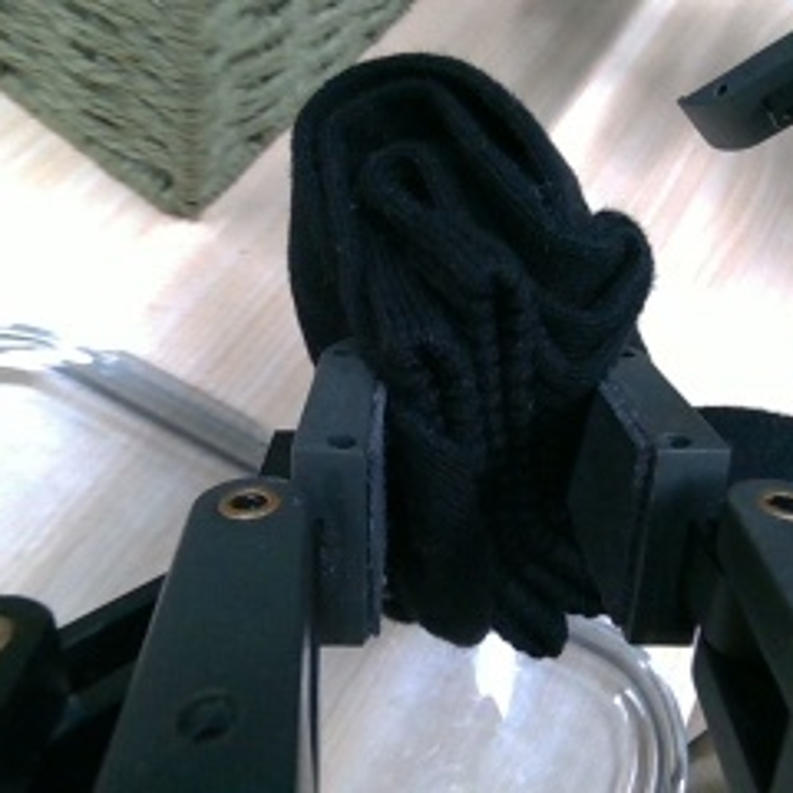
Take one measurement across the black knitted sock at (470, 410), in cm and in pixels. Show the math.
Real size ≈ 7.7 cm
Edges: (470, 67), (470, 642)
Apparent size = 642 - 67 = 575 px
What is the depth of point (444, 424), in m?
0.091
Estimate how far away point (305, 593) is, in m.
0.062
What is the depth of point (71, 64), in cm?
15.9
